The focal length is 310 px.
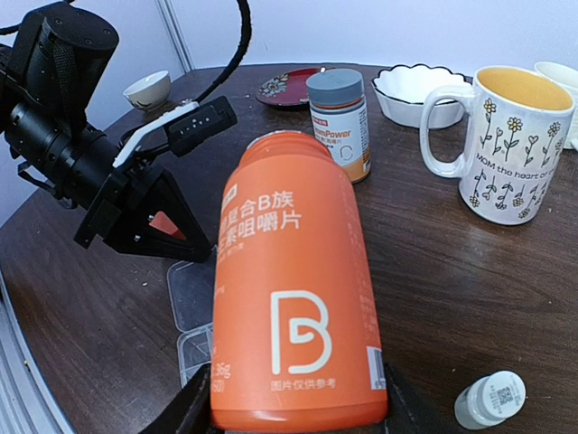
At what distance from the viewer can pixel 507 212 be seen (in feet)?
0.711

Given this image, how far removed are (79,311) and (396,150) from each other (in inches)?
15.73

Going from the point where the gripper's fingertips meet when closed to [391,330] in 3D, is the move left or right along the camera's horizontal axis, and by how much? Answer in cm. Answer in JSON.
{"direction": "right", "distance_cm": 6.7}

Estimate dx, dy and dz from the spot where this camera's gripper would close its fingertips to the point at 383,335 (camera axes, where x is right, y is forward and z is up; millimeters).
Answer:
(61, 105, -30)

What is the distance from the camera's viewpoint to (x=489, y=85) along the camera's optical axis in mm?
208

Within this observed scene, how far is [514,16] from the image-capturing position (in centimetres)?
35.1

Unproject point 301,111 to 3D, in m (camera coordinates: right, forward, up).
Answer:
(0.012, 0.449, 0.157)

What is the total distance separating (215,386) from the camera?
0.069 m

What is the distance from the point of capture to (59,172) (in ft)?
0.585

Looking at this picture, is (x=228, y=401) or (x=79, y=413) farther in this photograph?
(x=79, y=413)

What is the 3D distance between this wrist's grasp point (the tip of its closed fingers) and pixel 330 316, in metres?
0.036

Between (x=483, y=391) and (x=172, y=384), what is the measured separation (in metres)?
0.208

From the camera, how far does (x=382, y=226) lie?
265 mm

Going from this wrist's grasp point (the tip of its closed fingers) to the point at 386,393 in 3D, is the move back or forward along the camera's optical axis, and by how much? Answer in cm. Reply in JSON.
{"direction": "back", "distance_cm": 1.8}

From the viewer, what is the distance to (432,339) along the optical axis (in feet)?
0.608

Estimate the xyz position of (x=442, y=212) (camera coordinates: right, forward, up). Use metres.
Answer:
(0.138, 0.260, 0.002)

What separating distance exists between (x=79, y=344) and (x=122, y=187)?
0.187 meters

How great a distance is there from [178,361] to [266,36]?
70.0 centimetres

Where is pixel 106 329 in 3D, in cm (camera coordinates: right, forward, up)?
(-18.0, 24.2, -11.0)

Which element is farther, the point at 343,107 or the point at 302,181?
the point at 343,107

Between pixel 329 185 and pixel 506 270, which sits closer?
pixel 329 185

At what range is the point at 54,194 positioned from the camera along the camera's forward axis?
0.197 meters

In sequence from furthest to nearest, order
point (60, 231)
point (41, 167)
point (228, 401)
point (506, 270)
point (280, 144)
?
point (60, 231), point (506, 270), point (41, 167), point (280, 144), point (228, 401)

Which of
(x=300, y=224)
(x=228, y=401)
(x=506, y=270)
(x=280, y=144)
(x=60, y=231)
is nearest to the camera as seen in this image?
(x=228, y=401)

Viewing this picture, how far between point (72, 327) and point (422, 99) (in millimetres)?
527

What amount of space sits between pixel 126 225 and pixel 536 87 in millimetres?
354

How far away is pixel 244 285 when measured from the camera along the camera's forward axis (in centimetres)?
7.9
